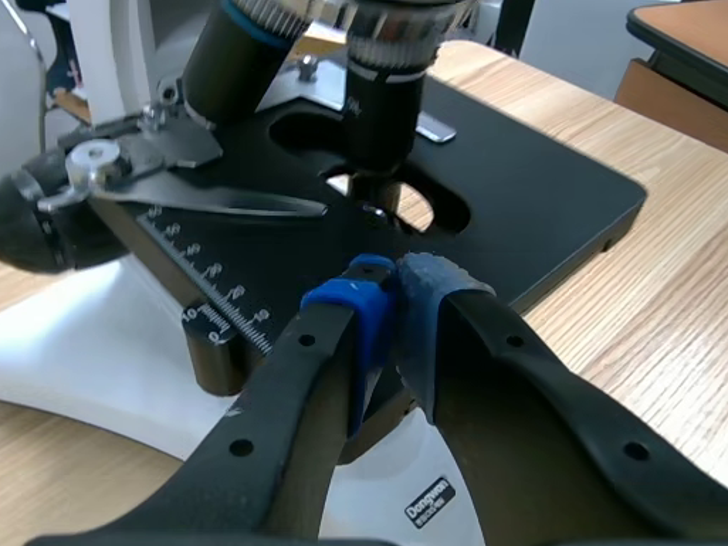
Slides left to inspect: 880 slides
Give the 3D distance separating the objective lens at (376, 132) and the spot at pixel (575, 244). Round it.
I'd say 7 cm.
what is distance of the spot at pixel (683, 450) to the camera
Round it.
Approximately 33 cm.
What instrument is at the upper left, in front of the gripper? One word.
Microscope
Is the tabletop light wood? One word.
Yes
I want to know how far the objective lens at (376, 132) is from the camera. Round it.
Close to 17 cm.
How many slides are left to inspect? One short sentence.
There are 880 slides left to inspect.
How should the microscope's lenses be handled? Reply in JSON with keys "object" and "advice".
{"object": "microscope lenses", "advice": "Avoid touching the glass or knocking the lenses against the stage."}
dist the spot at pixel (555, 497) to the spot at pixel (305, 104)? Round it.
It comes to 17 cm.
